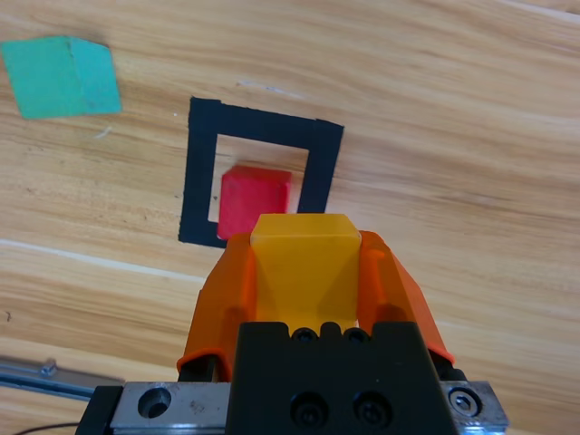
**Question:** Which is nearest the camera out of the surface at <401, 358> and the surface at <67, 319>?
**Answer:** the surface at <401, 358>

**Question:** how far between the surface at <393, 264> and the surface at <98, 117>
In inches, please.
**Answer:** 8.7 inches

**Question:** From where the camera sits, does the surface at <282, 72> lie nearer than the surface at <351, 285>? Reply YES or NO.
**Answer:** NO

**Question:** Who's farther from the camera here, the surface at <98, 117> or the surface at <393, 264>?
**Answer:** the surface at <98, 117>

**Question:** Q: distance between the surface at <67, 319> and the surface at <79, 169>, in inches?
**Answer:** 5.1 inches

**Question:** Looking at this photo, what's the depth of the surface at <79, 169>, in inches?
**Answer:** 9.9 inches

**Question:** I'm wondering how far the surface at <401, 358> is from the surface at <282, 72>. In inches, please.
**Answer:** 7.8 inches

